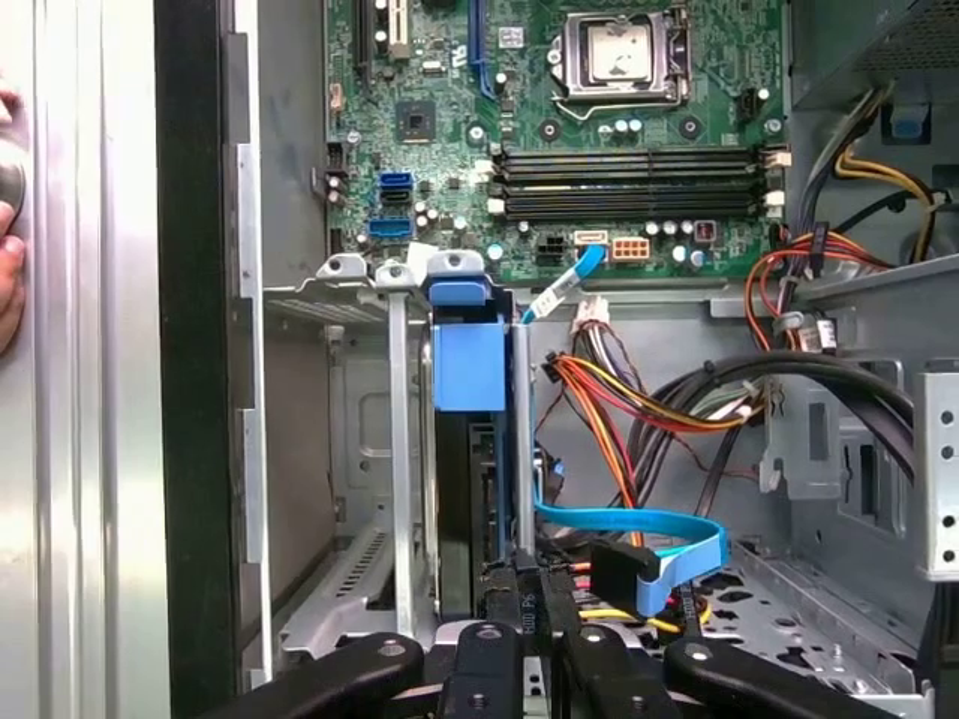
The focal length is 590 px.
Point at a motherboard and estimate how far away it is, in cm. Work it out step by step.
Location: (528, 134)
Edge pixels: (328, 142), (784, 142)
Size in the image = 784 − 328 = 456 px
Real size ≈ 24.6 cm
Depth = focal length × real size / size in the image = 590 × 24.6 / 456 = 31.8 cm
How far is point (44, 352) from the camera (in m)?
0.351
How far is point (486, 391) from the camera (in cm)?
18.2
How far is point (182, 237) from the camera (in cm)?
16.7
